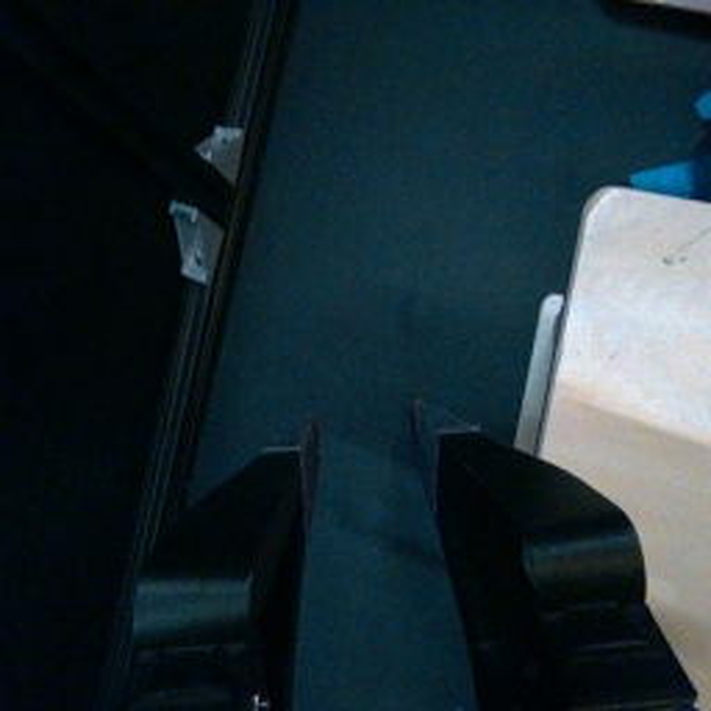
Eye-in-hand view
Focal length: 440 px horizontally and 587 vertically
> Can you tell how far the point at (487, 659) is from the camera, in meters?
About 0.100 m from the camera.
> The point at (579, 534) is how far from the camera, in meters?
Close to 0.073 m.
> From this vantage point, how far off is the point at (229, 684), in meters?
0.066 m or so.
> Camera-to-point at (312, 293) range, in meters?
Its depth is about 0.297 m.
> What is the distance between the point at (229, 684) and the point at (487, 659), measured point to point, in meters?
0.062 m
> Tell me: the point at (595, 640) or the point at (348, 193), which is nearer the camera?
The point at (595, 640), it seems.
> how far apart the point at (454, 284) and the point at (312, 293)
[meters]
That's roughly 0.095 m.
> What's the depth of the point at (454, 284) in this frame, in meters?
That's 0.269 m.
